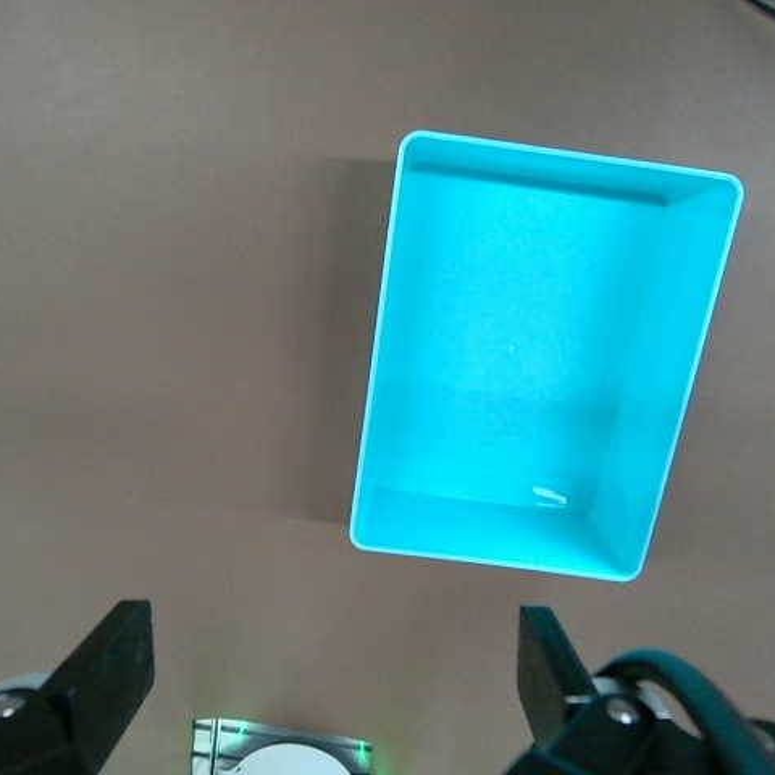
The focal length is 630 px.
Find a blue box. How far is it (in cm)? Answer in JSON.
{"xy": [551, 281], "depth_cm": 54.8}
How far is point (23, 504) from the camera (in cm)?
61.7
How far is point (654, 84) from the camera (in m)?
0.503
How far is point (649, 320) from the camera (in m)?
0.538
